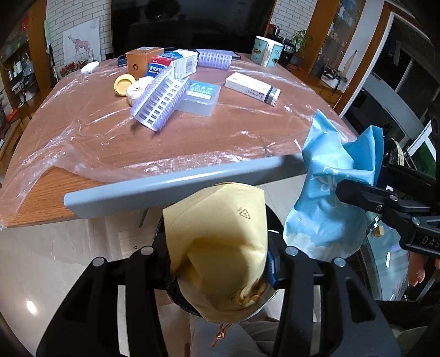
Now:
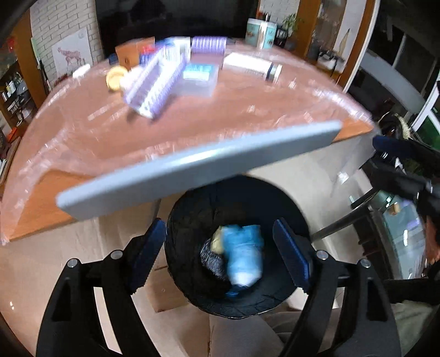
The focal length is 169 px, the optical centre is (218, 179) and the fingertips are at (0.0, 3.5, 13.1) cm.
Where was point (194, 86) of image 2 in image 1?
[196, 104]
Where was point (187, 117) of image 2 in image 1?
[187, 134]
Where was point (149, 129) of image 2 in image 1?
[151, 141]
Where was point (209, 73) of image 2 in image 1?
[211, 95]
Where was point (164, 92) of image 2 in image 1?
[168, 108]
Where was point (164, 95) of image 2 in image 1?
[168, 111]
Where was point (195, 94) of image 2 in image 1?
[196, 112]
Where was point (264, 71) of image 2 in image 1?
[263, 93]
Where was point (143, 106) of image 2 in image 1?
[147, 120]
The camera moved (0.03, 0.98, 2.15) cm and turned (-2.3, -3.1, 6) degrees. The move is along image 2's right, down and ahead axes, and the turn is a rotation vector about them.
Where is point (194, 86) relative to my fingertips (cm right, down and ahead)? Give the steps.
Match in image 1: (196, 104)
Lens distortion: too large to triangulate
Depth ≈ 17.8 cm
Right of the camera ≈ -2.9 cm
Down from the camera ≈ -11.0 cm
From the fingertips = (right, down, depth) − fingertips = (-2.9, -11.0, 17.8) − (0.0, 3.5, 13.1) = (-2.9, -14.5, 4.7) cm
Between the fingers? no
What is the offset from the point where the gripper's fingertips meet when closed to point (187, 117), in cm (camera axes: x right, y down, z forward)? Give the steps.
Match in image 1: (187, 134)
Lens distortion: too large to triangulate
Depth ≈ 16.6 cm
Right of the camera ≈ -3.2 cm
Down from the camera ≈ -6.4 cm
From the fingertips = (right, down, depth) − fingertips = (-3.2, -6.4, 16.6) − (0.0, 3.5, 13.1) = (-3.2, -9.9, 3.5) cm
Between the fingers? no
